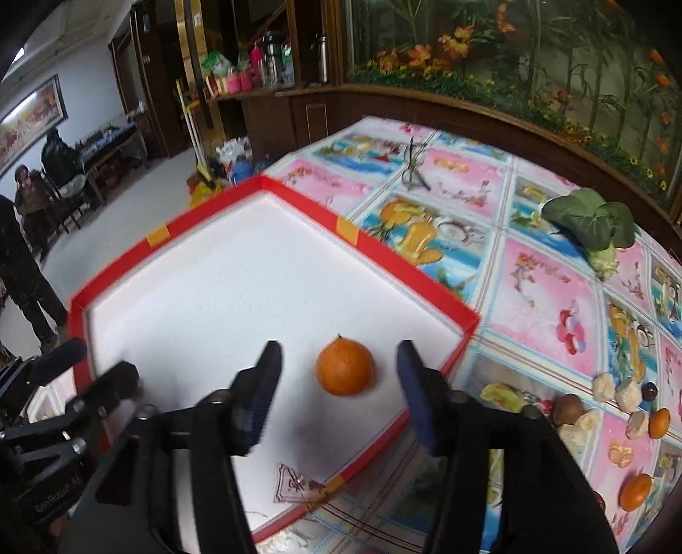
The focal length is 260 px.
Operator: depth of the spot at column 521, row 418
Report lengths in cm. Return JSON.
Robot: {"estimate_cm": 6.3}
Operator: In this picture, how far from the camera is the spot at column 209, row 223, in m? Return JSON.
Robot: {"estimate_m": 0.248}
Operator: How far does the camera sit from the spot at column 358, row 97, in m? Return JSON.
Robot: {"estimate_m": 1.002}
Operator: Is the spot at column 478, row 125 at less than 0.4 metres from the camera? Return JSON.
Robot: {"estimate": false}
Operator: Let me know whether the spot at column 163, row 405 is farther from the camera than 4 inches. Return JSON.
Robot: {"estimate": true}
